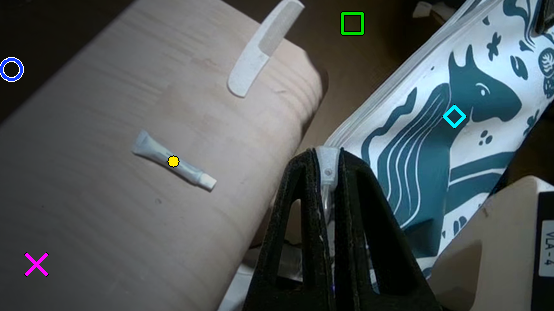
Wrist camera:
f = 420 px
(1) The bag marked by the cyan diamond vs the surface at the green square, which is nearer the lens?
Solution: bag marked by the cyan diamond
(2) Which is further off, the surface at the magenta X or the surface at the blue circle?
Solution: surface at the blue circle
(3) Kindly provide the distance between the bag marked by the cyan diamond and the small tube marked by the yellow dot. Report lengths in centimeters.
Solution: 22.2
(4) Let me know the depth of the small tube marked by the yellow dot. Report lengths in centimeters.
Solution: 33.2
